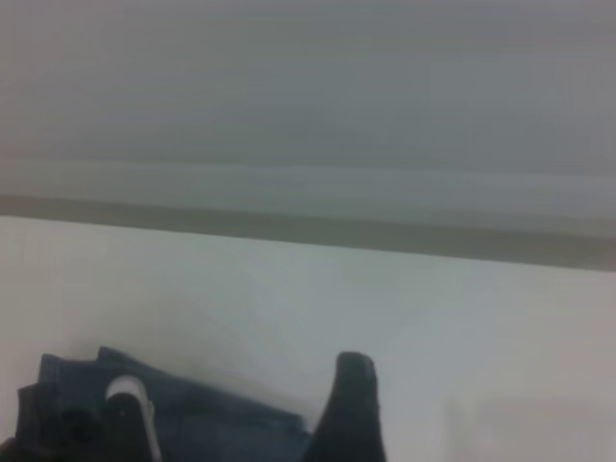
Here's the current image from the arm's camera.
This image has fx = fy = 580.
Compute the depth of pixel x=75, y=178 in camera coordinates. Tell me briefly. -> From the lens, pixel x=75, y=178 is about 0.72 metres away.
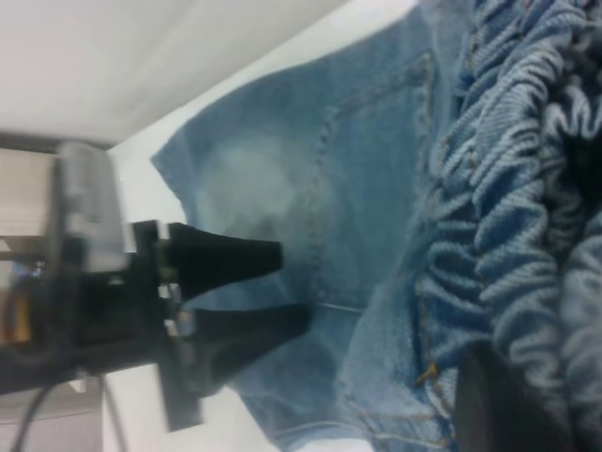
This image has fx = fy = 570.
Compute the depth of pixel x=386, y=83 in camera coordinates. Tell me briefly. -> From the lens, pixel x=386, y=83 is about 0.30 metres away.
